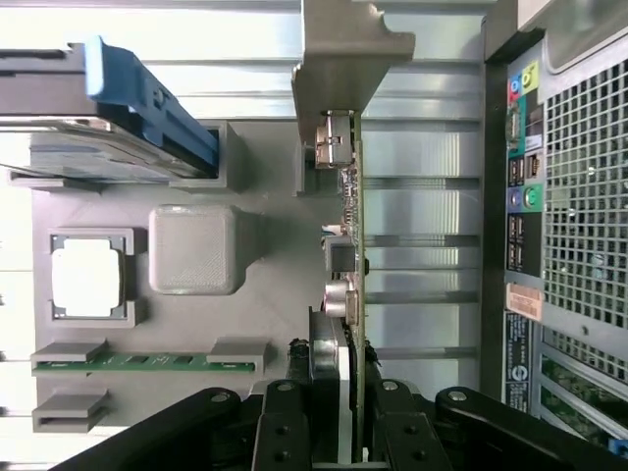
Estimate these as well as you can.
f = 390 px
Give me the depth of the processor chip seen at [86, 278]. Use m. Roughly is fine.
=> approximately 0.24 meters
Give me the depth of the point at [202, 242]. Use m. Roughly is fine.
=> approximately 0.12 meters
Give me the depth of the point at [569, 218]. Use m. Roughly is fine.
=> approximately 0.19 meters
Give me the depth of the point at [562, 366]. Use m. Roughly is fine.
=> approximately 0.22 meters
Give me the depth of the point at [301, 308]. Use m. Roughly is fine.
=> approximately 0.26 meters
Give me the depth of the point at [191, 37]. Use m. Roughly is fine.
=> approximately 0.26 meters
